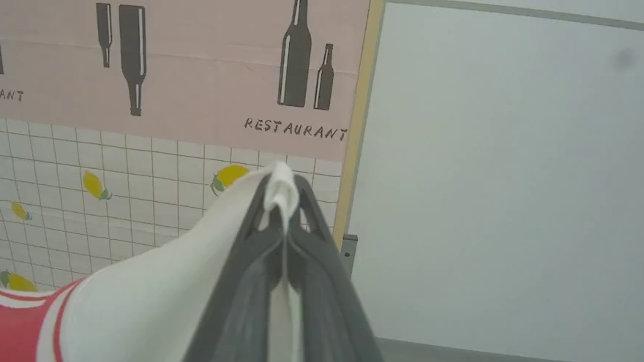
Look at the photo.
Prompt: the depth at the spot at 195,23?
Response: around 54cm

Prompt: Given the pale wall at 559,145 and the spot at 172,25, return the one closer to the camera.
Response: the spot at 172,25

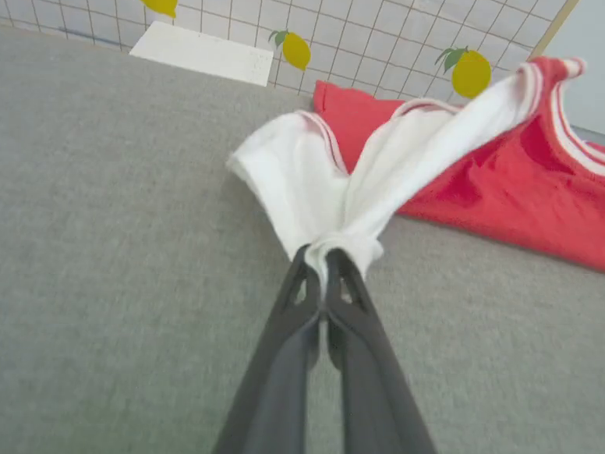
Prompt: the depth at the red jersey at 589,196?
Response: around 21cm

Prompt: Given the spot at 160,210 and the lemon-patterned grid panel at 371,16, return the one closer to the camera.
Response: the spot at 160,210

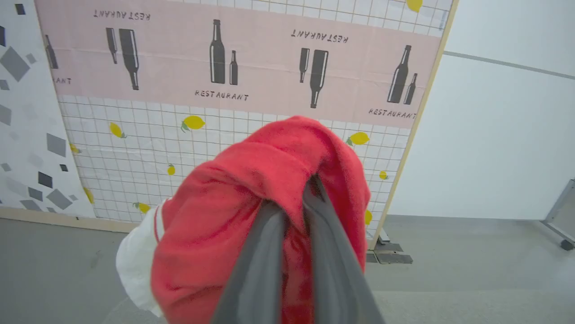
Prompt: the depth at the spot at 476,22?
Response: around 82cm

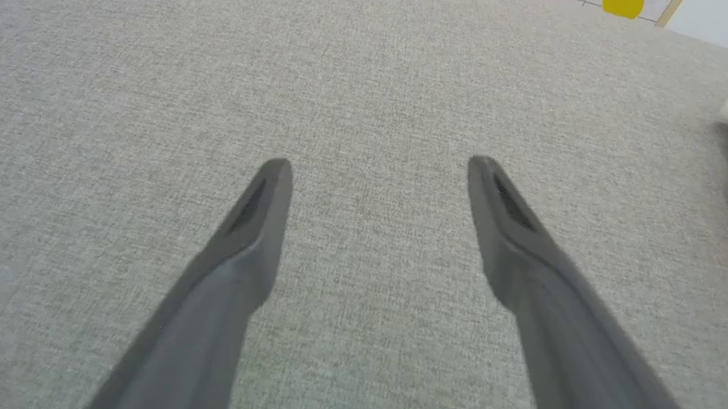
Prompt: the depth at the spot at 239,103?
Response: around 20cm

